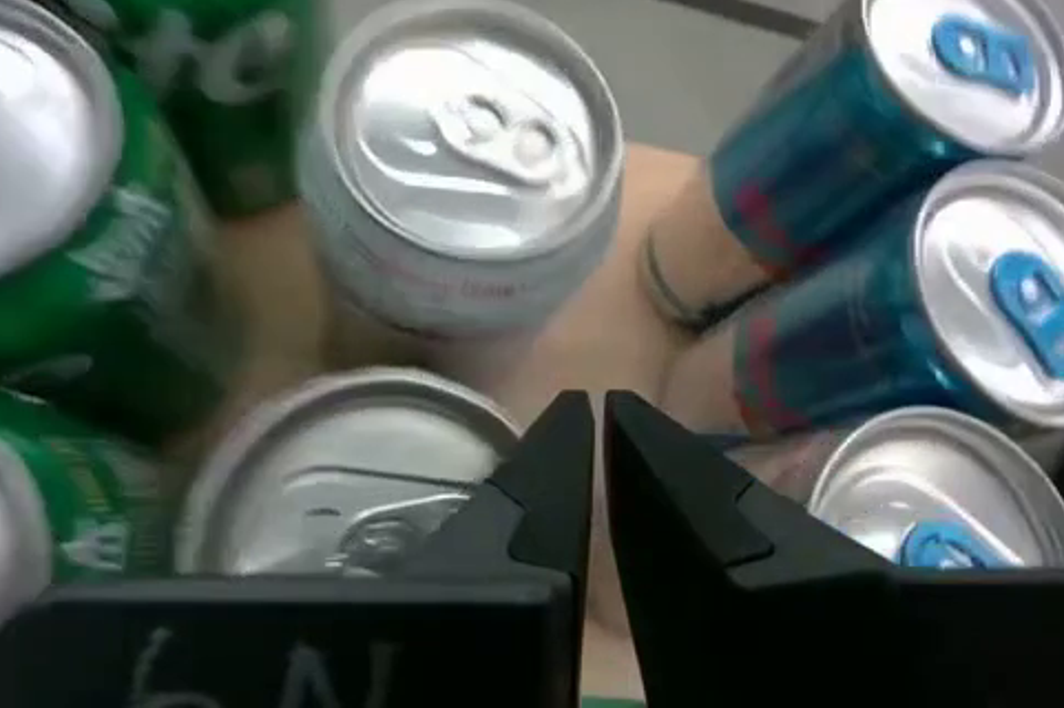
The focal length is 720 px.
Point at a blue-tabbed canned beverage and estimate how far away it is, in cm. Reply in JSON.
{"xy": [927, 87], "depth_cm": 14.3}
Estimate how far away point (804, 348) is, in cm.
16.0
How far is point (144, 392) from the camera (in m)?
0.159
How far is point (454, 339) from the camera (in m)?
0.143
